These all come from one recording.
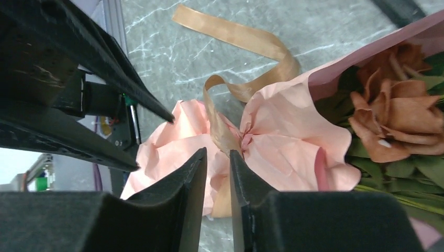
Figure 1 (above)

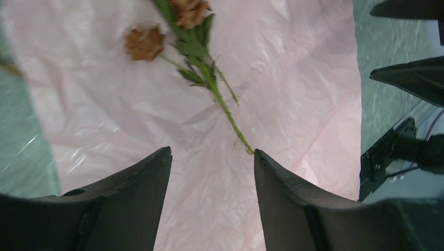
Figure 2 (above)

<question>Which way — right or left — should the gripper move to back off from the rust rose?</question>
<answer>Right</answer>
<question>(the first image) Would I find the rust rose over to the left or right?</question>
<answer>Right</answer>
